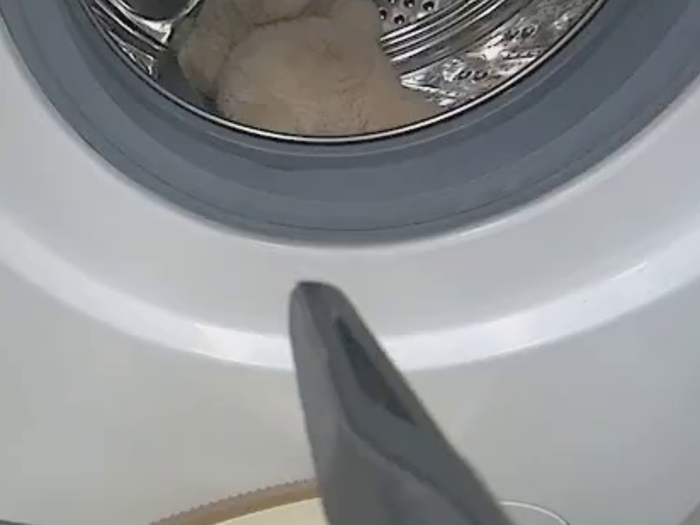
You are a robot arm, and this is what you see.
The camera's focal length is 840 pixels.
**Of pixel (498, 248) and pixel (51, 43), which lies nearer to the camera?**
Pixel (51, 43)

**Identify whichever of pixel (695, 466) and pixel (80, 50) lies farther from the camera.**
Pixel (695, 466)

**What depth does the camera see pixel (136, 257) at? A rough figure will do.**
~0.45 m

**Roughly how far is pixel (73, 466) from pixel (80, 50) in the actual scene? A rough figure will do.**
~0.29 m

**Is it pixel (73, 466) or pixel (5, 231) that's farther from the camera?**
Pixel (73, 466)

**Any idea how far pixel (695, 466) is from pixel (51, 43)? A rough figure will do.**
~0.46 m

